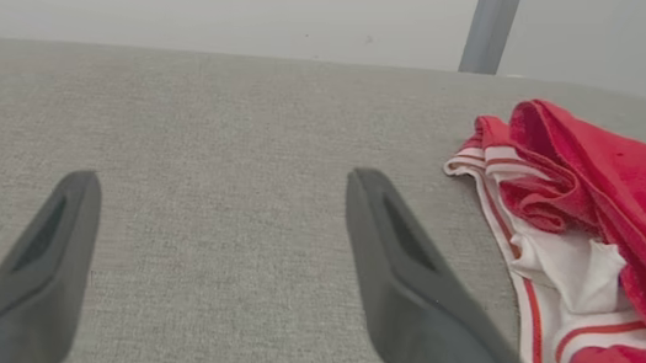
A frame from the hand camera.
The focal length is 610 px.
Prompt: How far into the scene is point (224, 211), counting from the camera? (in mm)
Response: Around 292 millimeters.

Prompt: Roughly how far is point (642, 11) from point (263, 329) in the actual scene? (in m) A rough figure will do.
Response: Around 0.72 meters.

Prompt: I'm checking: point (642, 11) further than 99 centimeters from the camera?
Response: Nope.

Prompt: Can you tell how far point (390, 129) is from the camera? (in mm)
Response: Around 379 millimeters.

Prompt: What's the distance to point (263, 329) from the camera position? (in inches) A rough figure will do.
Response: Around 10 inches.

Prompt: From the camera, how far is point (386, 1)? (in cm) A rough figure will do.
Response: Around 65 centimeters.

